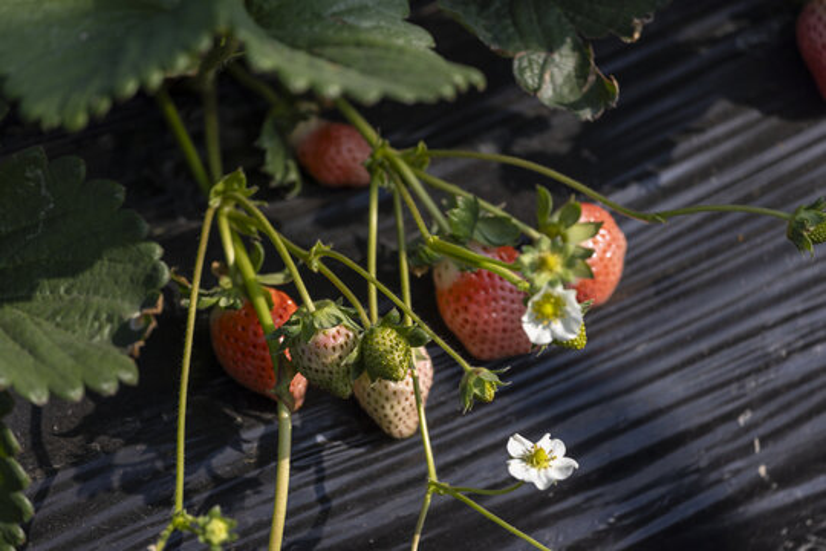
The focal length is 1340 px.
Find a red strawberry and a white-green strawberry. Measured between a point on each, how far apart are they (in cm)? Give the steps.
Red strawberry: at (253, 346), depth ≈ 43.4 cm
White-green strawberry: at (396, 398), depth ≈ 43.5 cm
Difference in the image plane ≈ 5.0 cm
Depth difference = 43.5 - 43.4 = 0.1 cm
Distance = √(difference in the image plane² + depth difference²) = √(5.0² + 0.1²) = 5.0 cm
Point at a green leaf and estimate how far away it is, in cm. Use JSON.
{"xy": [279, 158], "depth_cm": 48.0}
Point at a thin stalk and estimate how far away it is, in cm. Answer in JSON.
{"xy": [188, 360], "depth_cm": 40.1}
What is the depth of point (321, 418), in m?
0.456
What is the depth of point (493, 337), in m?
0.450
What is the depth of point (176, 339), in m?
0.458
